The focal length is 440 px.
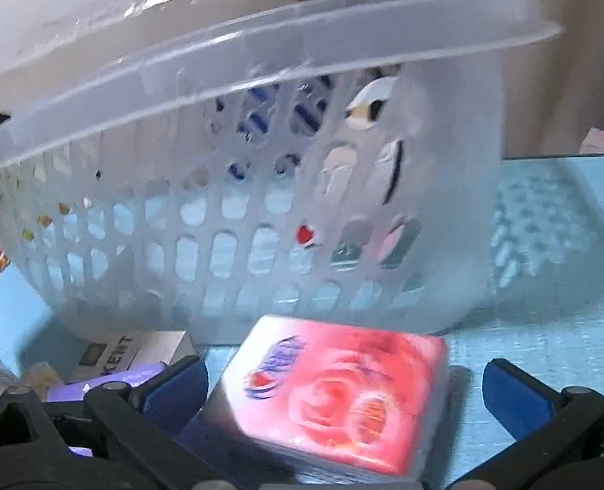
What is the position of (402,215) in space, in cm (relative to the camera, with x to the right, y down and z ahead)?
(3.2, -1.0, 13.8)

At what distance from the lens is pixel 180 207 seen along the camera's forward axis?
15.1 cm

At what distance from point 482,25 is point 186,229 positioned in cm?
11.8

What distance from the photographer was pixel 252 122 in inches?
4.73

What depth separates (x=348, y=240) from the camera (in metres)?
0.147

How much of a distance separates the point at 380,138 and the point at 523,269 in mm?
116

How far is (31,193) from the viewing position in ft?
0.524

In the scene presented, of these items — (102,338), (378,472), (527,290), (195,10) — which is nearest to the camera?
(378,472)

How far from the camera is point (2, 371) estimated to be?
164mm

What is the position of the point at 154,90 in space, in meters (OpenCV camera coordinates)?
(-0.041, -0.042, 0.111)

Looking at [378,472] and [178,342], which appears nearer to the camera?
[378,472]

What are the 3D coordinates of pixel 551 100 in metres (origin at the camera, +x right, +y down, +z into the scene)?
(0.637, -0.383, 0.977)

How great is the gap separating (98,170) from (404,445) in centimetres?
13.1

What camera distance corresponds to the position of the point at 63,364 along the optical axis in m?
0.222

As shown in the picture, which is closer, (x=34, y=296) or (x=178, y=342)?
(x=178, y=342)

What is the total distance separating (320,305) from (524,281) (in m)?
0.096

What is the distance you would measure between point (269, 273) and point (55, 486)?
119 mm

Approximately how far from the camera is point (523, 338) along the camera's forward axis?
0.521ft

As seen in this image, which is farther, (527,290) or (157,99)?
(527,290)

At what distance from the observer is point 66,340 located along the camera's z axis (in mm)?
242

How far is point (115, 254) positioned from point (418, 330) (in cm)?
12.9

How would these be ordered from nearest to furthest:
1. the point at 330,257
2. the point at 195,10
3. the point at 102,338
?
the point at 330,257 < the point at 102,338 < the point at 195,10

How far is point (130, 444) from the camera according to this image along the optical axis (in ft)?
0.228
